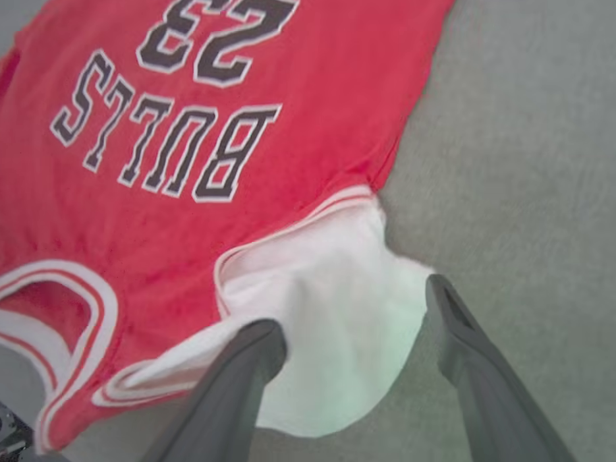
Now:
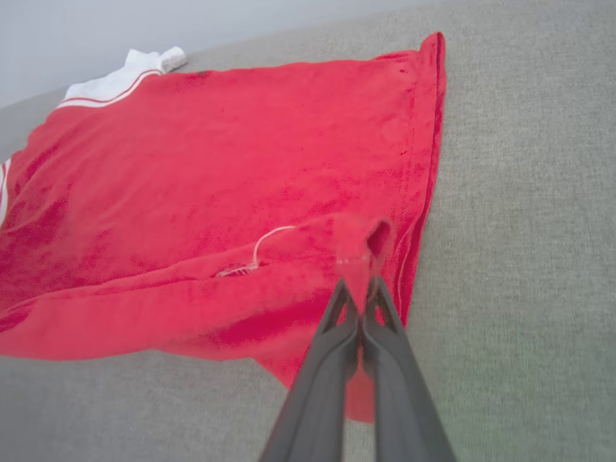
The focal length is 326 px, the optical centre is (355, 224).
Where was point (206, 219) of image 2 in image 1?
[288, 107]
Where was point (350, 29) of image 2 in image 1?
out of view
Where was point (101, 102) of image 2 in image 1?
out of view
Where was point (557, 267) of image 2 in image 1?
out of view
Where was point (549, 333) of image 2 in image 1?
[614, 343]
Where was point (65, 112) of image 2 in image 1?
out of view
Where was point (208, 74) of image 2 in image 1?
out of view
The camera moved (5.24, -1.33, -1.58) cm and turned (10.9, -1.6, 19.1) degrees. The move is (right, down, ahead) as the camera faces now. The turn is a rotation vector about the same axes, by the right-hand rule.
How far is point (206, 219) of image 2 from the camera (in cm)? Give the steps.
Match in image 1: (288, 107)
Lens distortion: small
With the camera's turn undone = (288, 107) rotated by (-10.9, 1.6, -19.1) degrees = (277, 198)
Disparity in x = 277 - 206 = 71 px
Pixels from centre = 277 - 355 = -78 px
Depth = (focal length × move right - pixels from centre × move ahead) / disparity = (326 × 5.24 - (-78) × (-1.58)) / 71 = (1708.24 - 123.24) / 71 = 1585 / 71 = 22.3 cm
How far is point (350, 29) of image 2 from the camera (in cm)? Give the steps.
Match in image 1: out of view, so can't triangulate
Estimated depth ≈ 29.3 cm
